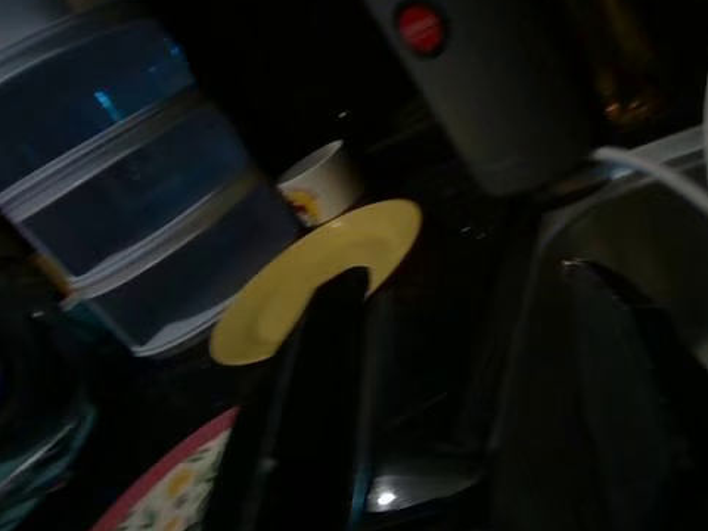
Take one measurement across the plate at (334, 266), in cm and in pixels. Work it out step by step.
True span ≈ 21.7 cm
Endpoints: (209, 344), (420, 213)
Apparent span = √((420 − 209)² + (344 − 213)²) = 248 px
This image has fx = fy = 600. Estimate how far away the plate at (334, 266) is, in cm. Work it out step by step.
Depth = focal length × true span ÷ apparent span = 600 × 21.7 ÷ 248 = 52.5 cm
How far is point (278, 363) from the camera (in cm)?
7.7
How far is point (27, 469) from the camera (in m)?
0.53
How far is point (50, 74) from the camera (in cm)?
53.7
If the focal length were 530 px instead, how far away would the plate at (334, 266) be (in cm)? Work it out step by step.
Depth = focal length × true span ÷ apparent span = 530 × 21.7 ÷ 248 = 46.4 cm
